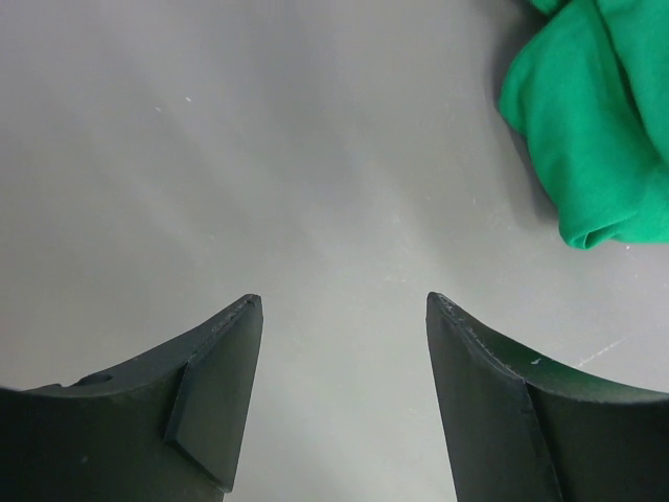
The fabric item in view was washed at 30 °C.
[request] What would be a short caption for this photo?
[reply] Open gripper near a green cloth
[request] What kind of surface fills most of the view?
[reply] A plain, smooth grey surface
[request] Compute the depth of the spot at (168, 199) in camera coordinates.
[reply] 20.1cm
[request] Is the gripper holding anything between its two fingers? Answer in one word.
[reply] No
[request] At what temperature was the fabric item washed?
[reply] 30 °C
